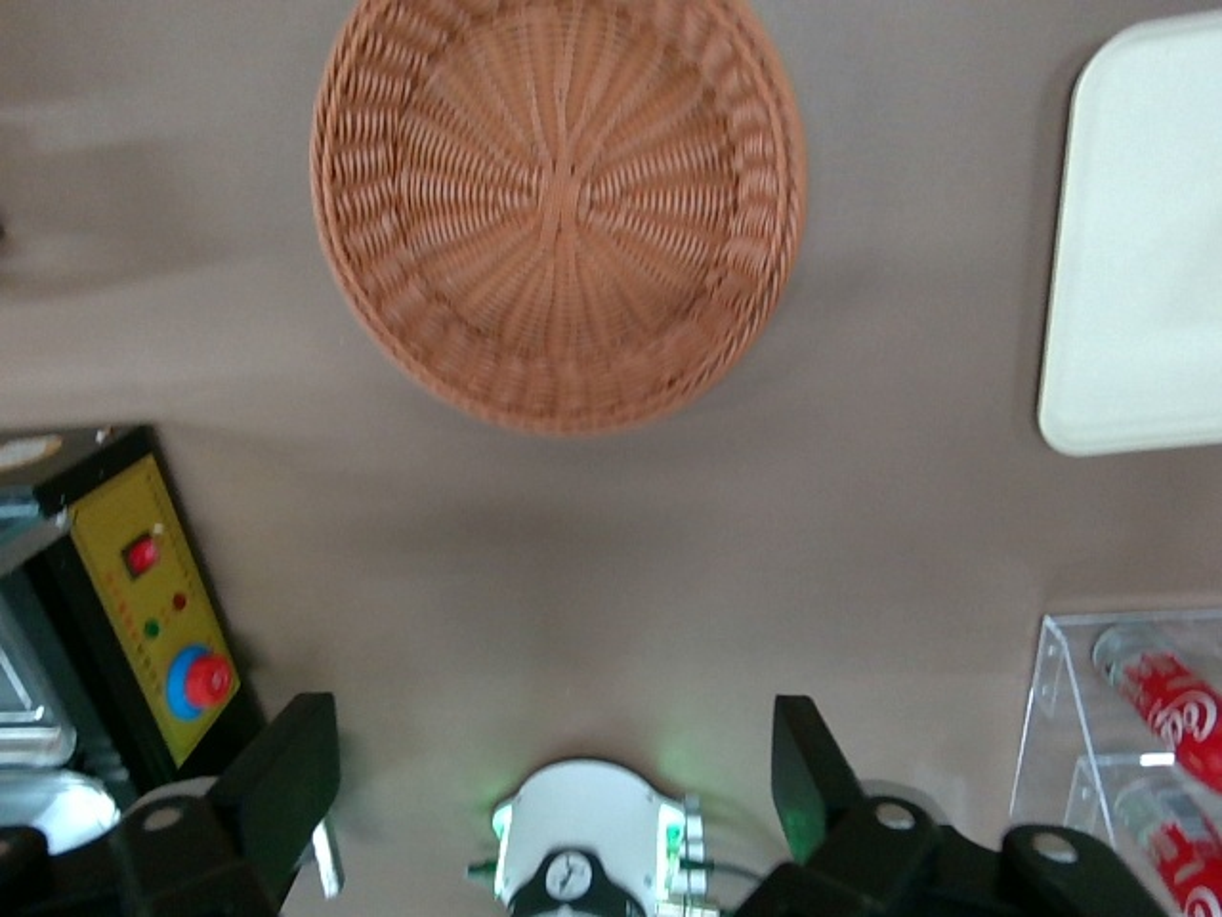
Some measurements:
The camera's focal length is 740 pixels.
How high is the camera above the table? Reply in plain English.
It's 51.1cm up.
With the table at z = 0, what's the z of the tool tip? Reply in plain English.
The tips are 38.7cm up.
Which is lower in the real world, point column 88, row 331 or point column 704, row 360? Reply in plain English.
Point column 88, row 331 is lower.
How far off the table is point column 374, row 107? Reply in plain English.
It's 3.0cm up.
